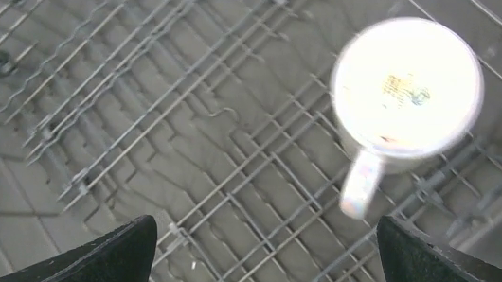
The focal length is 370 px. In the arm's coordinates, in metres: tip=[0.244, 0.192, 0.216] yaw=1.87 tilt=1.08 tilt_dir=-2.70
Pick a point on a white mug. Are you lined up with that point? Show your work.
White mug: at (406, 86)
Spot straight below the gripper: (324, 235)
Error right in the picture ≈ 0.066 m
Error up in the picture ≈ 0.084 m
Picture right, in the arm's axes = (cos(yaw), sin(yaw)) = (cos(1.87), sin(1.87)) = (-0.295, 0.956)
Picture up, in the arm's axes = (-sin(yaw), cos(yaw)) = (-0.956, -0.295)
Move = error right * picture right + error up * picture up = 0.066 * (-0.295, 0.956) + 0.084 * (-0.956, -0.295) = (-0.100, 0.038) m
Goal = tip + move = (0.244, 0.192) + (-0.100, 0.038) = (0.144, 0.230) m
Distance to move = sqrt((-0.100)^2 + 0.038^2) = 0.107 m
Lined up (within 0.02 m)? 0.107 >= 0.02, so no
